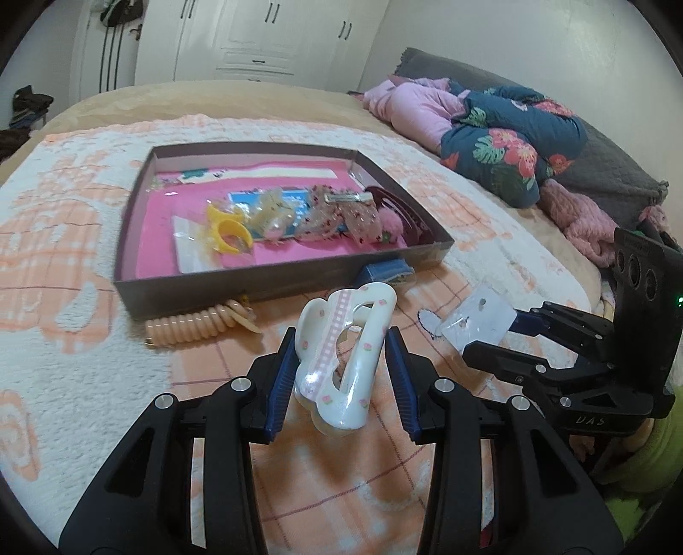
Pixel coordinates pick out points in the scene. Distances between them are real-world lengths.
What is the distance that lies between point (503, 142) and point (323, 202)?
0.650m

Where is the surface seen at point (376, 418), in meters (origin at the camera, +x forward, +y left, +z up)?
(0.139, -0.021, -0.087)

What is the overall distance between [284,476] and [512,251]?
0.454 meters

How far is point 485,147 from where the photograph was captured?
61.1 cm

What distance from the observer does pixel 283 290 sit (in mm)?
186

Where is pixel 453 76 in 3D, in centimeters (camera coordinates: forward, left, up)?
(134.1, -79.2, 137.0)

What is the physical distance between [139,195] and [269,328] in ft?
0.601

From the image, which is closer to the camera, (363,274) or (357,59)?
(363,274)

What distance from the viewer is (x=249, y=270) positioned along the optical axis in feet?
0.505

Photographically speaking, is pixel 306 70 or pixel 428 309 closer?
pixel 428 309

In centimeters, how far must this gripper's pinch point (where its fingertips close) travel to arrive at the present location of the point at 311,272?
6.7

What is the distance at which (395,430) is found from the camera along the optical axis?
13.5 cm

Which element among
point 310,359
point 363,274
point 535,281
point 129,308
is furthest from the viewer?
point 535,281

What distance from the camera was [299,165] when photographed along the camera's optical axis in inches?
13.92

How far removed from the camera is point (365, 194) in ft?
0.837

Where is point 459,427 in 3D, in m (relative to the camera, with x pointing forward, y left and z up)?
(0.058, -0.032, -0.043)

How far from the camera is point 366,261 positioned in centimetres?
20.5

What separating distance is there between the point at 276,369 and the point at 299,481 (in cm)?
7.3

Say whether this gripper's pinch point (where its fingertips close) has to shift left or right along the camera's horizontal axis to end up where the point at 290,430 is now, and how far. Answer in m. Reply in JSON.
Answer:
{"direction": "left", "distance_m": 0.027}

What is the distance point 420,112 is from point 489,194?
0.390 meters

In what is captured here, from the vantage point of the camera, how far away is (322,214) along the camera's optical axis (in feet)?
0.802

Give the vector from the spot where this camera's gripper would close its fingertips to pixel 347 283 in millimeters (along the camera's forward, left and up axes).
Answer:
(87, -5, 25)

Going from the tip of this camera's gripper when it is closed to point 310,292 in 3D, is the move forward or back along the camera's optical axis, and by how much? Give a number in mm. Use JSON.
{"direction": "forward", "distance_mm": 73}

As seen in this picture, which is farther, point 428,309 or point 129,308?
point 428,309

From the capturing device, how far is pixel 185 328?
0.136 meters

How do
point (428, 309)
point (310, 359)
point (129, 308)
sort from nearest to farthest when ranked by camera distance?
1. point (310, 359)
2. point (129, 308)
3. point (428, 309)

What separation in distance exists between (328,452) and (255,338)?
0.084m
